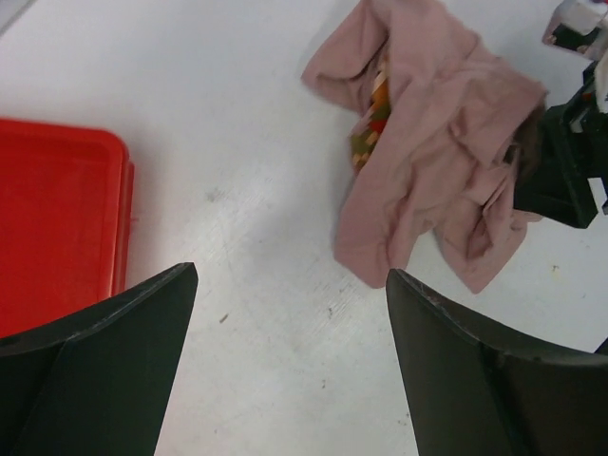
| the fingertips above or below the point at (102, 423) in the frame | above |
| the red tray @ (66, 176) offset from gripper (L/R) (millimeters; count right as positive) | -234 |
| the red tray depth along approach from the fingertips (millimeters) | 194 |
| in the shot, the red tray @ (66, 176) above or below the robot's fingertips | above |
